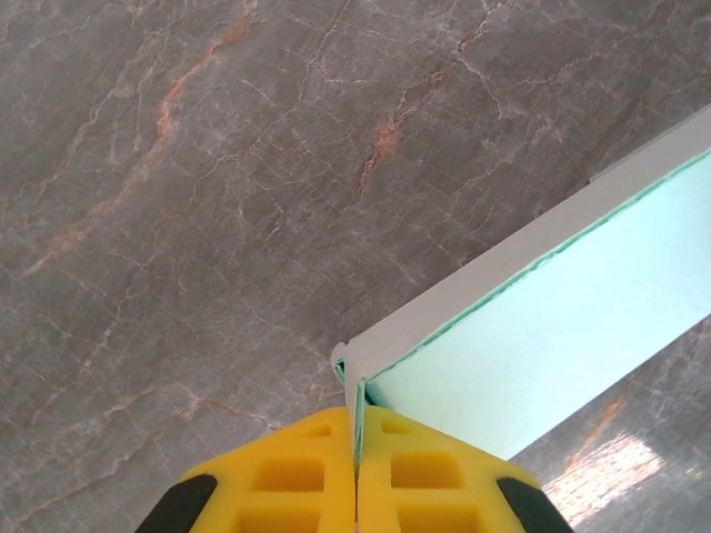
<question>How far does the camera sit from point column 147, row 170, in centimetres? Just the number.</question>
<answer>21.8</answer>
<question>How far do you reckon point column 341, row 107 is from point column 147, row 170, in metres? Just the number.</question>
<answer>0.103</answer>
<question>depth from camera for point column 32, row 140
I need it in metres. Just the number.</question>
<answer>0.219</answer>
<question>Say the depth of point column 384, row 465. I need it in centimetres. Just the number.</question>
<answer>6.8</answer>
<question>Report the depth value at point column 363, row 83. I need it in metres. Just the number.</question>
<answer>0.227</answer>
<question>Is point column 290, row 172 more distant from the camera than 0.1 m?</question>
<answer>yes</answer>
